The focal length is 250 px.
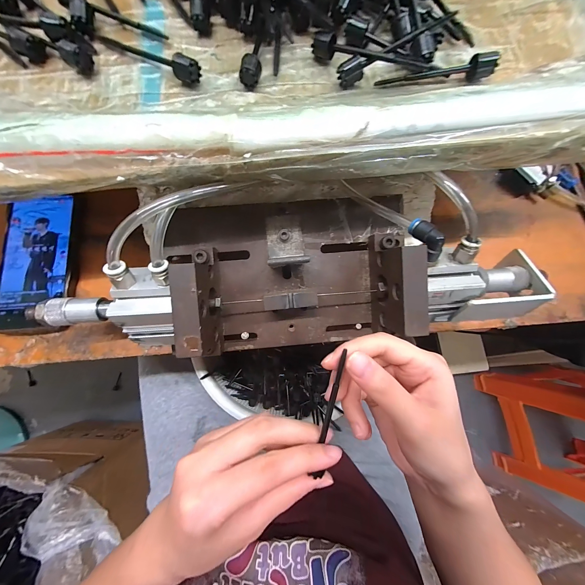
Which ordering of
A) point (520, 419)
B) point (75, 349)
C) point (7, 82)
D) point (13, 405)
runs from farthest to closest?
point (13, 405) → point (520, 419) → point (75, 349) → point (7, 82)

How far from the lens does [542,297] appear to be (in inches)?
8.14

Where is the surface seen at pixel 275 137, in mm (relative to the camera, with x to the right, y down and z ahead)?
(-11, -102, 162)

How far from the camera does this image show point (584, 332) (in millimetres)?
407

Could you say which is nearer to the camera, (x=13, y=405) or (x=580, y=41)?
(x=580, y=41)

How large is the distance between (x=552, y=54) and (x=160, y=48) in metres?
0.312

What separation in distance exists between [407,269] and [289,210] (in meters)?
0.127

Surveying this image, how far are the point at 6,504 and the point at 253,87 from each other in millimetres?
956

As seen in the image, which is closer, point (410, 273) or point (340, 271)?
point (410, 273)

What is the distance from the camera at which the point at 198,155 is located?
16.6 cm

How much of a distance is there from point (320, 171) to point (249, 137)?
0.180 feet

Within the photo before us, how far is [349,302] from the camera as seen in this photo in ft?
0.849

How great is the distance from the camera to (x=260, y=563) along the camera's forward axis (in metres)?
0.211

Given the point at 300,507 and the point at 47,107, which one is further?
the point at 300,507

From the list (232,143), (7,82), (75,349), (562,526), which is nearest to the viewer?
(232,143)

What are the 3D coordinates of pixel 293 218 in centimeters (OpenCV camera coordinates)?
(0.1, -7.4, 24.4)

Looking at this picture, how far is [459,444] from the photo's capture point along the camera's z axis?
0.154 m

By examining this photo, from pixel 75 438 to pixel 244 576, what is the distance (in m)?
0.766

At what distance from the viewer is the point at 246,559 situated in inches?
8.34

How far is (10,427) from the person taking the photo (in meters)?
1.021

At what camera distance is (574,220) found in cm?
32.2

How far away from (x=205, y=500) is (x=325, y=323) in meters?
0.171

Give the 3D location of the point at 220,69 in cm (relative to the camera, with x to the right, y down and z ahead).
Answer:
(-5.6, -17.4, 19.2)
